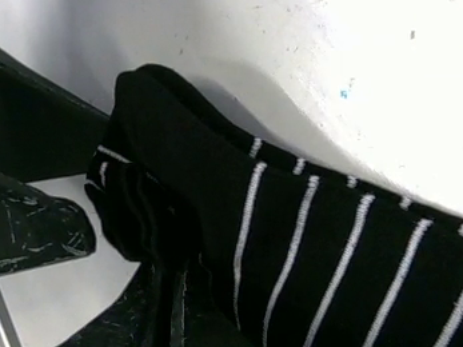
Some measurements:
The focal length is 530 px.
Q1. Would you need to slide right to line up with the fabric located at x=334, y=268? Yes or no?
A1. Yes.

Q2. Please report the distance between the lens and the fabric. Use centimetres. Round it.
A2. Roughly 11cm.

